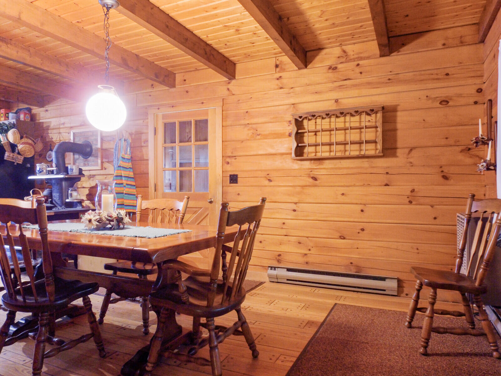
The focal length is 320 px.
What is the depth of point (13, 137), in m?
4.739
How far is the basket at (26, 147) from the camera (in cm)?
494.1
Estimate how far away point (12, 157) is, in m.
4.788
